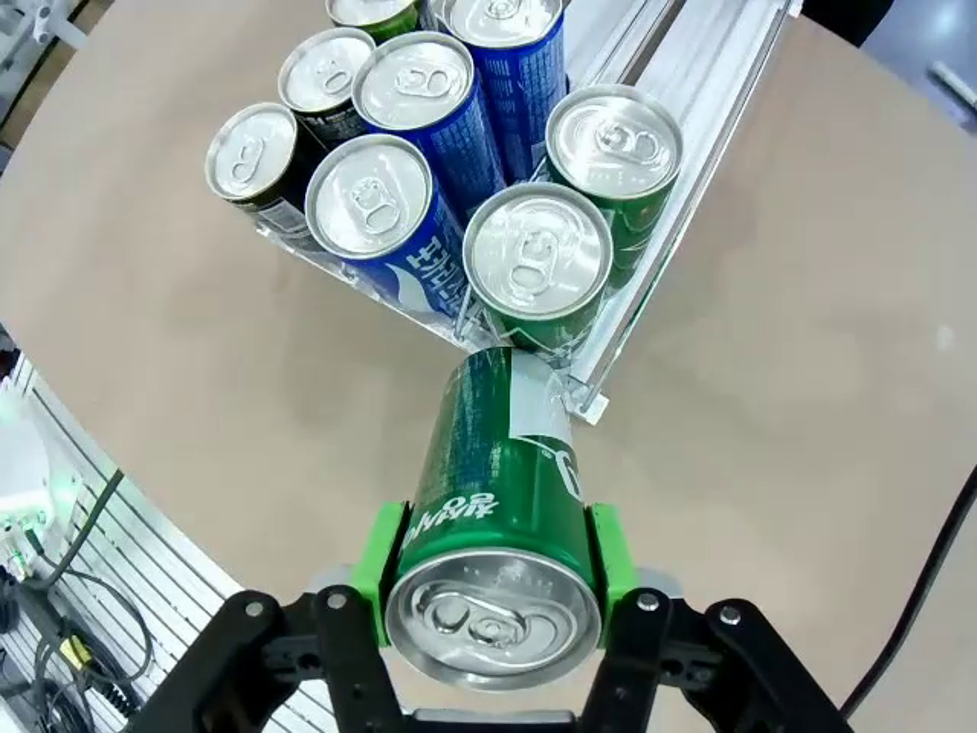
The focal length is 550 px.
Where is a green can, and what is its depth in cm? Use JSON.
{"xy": [493, 602], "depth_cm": 11.5}
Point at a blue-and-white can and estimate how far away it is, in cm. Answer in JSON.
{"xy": [377, 214], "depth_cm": 19.7}
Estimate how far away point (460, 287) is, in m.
0.28
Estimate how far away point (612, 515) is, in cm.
14.2
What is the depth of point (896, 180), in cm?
29.8
